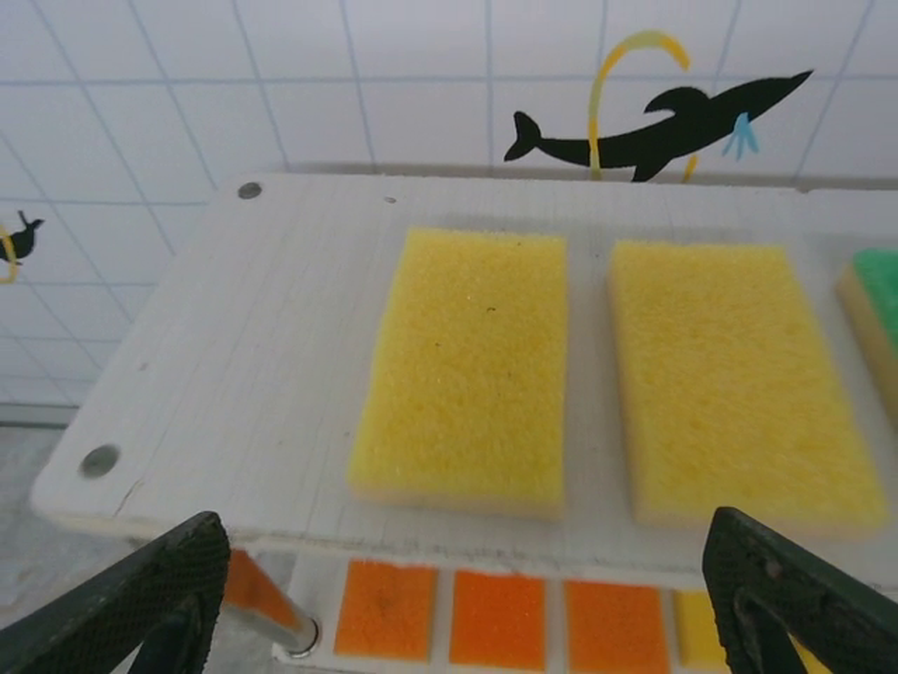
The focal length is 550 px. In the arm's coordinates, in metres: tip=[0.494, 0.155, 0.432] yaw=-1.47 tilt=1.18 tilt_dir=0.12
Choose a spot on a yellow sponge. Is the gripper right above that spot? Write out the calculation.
Yellow sponge: at (463, 417)
Spot straight below the gripper: (475, 642)
Gap right in the image ≈ -0.002 m
Gap up in the image ≈ 0.060 m
Image right, in the arm's axes = (cos(yaw), sin(yaw)) = (cos(-1.47), sin(-1.47)) = (0.101, -0.995)
Image up, in the arm's axes = (-sin(yaw), cos(yaw)) = (0.995, 0.101)
Move = gap right × image right + gap up × image up = -0.002 × (0.101, -0.995) + 0.060 × (0.995, 0.101) = (0.059, 0.008) m
Goal = tip + move = (0.494, 0.155) + (0.059, 0.008) = (0.553, 0.163) m
Distance to move = √(0.059² + 0.008²) = 0.060 m
Lined up (within 0.02 m)? 0.060 ≥ 0.02, so no
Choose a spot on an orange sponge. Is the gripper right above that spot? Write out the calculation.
Orange sponge: at (387, 600)
Spot straight below the gripper: (475, 642)
Gap right in the image ≈ -0.070 m
Gap up in the image ≈ 0.086 m
Image right, in the arm's axes = (cos(yaw), sin(yaw)) = (cos(-1.47), sin(-1.47)) = (0.101, -0.995)
Image up, in the arm's axes = (-sin(yaw), cos(yaw)) = (0.995, 0.101)
Move = gap right × image right + gap up × image up = -0.070 × (0.101, -0.995) + 0.086 × (0.995, 0.101) = (0.078, 0.078) m
Goal = tip + move = (0.494, 0.155) + (0.078, 0.078) = (0.572, 0.233) m
Distance to move = √(0.078² + 0.078²) = 0.110 m
Lined up (within 0.02 m)? 0.110 ≥ 0.02, so no
